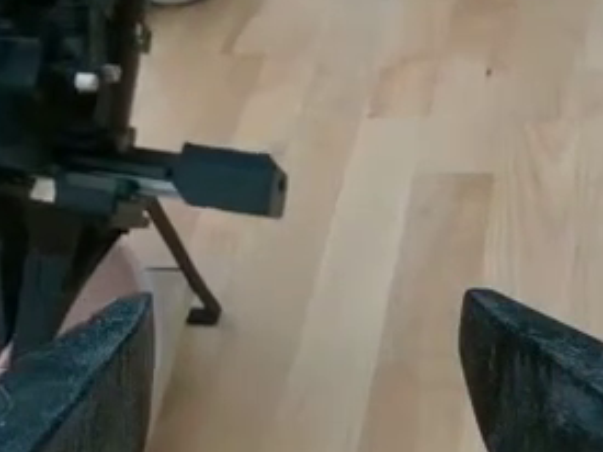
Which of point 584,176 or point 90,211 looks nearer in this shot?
point 90,211

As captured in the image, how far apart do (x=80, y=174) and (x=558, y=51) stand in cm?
35.7

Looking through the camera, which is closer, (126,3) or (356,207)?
(126,3)

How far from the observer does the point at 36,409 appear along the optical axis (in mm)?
68

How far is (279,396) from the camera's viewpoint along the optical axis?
1.234 feet

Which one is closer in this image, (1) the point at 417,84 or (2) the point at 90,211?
(2) the point at 90,211

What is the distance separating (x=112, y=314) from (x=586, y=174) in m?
0.37

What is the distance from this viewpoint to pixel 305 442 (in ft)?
1.17

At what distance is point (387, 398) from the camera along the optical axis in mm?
361

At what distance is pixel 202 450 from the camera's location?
1.208ft

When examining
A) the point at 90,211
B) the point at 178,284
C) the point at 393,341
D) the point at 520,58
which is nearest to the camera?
the point at 90,211

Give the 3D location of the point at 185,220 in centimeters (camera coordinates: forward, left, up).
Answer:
(47.4, 7.9, 0.4)

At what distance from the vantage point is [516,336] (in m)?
0.09

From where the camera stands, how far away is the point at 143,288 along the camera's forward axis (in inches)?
13.88

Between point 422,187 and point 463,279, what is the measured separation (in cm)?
7.2

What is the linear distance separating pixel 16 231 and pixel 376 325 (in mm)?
204

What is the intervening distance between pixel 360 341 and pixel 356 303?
2.3 centimetres

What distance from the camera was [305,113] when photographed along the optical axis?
0.51 meters

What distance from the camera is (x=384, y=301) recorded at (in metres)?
0.40

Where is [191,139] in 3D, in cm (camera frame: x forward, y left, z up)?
(52.5, 8.2, 6.5)

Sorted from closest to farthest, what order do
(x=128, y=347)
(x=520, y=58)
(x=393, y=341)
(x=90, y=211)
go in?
(x=128, y=347) < (x=90, y=211) < (x=393, y=341) < (x=520, y=58)

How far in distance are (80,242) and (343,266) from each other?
0.637 ft

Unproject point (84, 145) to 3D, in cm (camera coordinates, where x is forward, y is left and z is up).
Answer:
(24.7, 7.7, 2.8)
